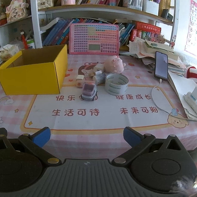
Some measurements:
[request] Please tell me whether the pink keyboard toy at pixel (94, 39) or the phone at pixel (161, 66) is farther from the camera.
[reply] the pink keyboard toy
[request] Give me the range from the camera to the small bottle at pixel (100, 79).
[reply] 41.1 centimeters
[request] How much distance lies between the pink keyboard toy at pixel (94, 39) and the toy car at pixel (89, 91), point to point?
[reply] 46.7 centimeters
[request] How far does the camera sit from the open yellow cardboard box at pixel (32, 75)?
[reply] 31.1 centimeters
